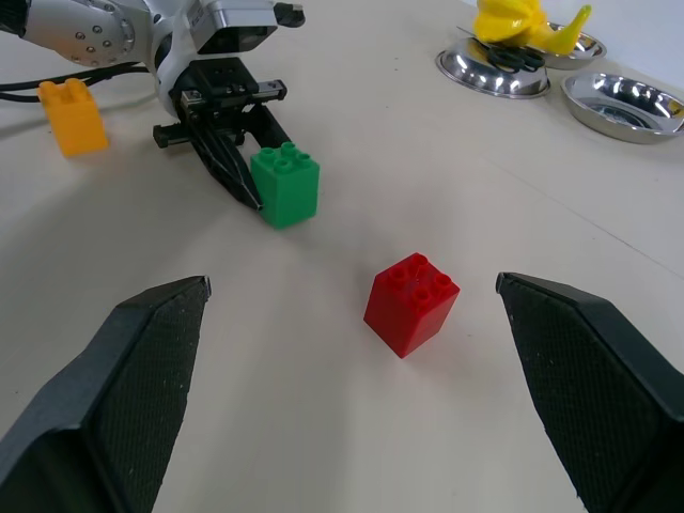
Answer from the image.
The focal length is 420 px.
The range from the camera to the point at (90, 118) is 29.7 cm.
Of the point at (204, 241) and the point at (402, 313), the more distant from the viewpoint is the point at (204, 241).
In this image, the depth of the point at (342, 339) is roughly 22.5 cm.
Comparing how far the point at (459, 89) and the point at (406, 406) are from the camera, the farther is the point at (459, 89).
